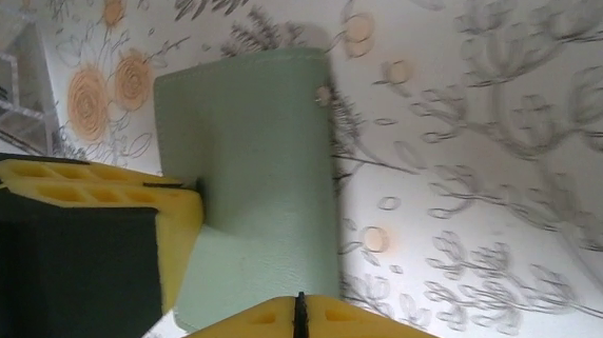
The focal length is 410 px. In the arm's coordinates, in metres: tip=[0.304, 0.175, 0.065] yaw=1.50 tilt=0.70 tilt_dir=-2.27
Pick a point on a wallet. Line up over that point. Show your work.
Wallet: pixel (244, 120)
Going straight down, the gripper lands at: (386, 257)
Offset right in the picture ≈ -0.044 m
Offset up in the picture ≈ 0.046 m
Picture right, in the arm's axes = (cos(yaw), sin(yaw)) = (cos(1.50), sin(1.50)) = (0.071, 0.997)
Picture up, in the arm's axes = (-sin(yaw), cos(yaw)) = (-0.997, 0.071)
Move = offset right × picture right + offset up × picture up = -0.044 × (0.071, 0.997) + 0.046 × (-0.997, 0.071) = (-0.049, -0.041) m
Target = tip + move = (0.304, 0.175) + (-0.049, -0.041) = (0.255, 0.134) m
Distance to move = √((-0.049)² + (-0.041)²) = 0.064 m
Lined up before the move (within 0.02 m)? 0.064 ≥ 0.02, so no
